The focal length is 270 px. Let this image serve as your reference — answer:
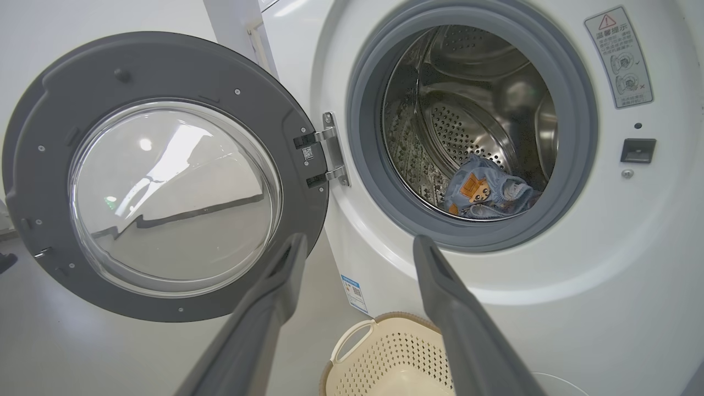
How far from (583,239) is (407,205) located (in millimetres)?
243

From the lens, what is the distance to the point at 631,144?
22.7 cm

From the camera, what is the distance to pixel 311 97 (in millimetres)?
450

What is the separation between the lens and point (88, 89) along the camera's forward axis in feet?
1.081

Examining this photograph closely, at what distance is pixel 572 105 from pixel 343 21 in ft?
0.947

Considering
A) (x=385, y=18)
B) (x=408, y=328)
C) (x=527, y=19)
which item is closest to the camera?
(x=527, y=19)

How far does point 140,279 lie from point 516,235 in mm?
537

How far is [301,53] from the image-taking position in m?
0.416

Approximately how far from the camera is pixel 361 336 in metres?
0.509

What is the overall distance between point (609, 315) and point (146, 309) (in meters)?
0.638

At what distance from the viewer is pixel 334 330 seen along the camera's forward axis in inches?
26.61

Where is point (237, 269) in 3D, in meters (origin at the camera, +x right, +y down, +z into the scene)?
(-0.200, 0.129, 0.472)

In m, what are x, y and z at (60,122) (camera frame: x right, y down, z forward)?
(-0.369, -0.093, 0.327)

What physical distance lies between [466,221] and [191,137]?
0.438m

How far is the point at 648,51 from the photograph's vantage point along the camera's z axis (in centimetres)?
19.6

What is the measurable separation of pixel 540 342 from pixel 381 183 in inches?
12.67

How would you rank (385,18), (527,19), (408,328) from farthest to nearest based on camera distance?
(408,328)
(385,18)
(527,19)

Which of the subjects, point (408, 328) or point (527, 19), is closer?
point (527, 19)

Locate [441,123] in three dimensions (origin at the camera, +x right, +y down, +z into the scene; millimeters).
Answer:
(214, -172, 642)

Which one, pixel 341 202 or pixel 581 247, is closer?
pixel 581 247

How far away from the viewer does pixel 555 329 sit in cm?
34.0

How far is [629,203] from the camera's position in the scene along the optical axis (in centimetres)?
24.7

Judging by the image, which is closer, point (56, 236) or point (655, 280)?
point (655, 280)
